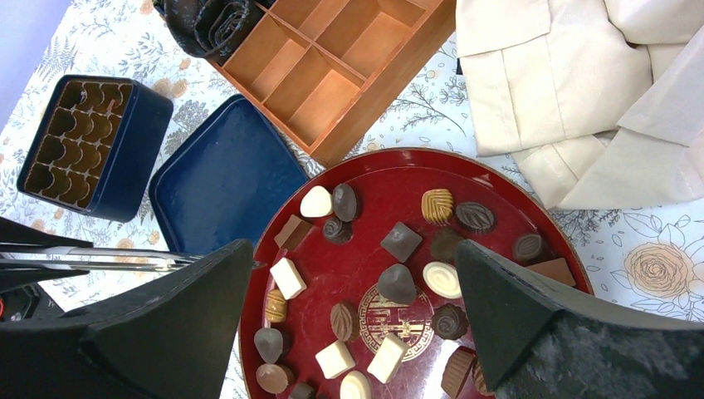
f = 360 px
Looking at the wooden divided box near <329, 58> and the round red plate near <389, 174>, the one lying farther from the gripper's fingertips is the wooden divided box.
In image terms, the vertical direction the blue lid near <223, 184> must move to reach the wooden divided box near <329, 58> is up.
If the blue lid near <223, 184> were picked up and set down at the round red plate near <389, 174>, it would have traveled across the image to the right.
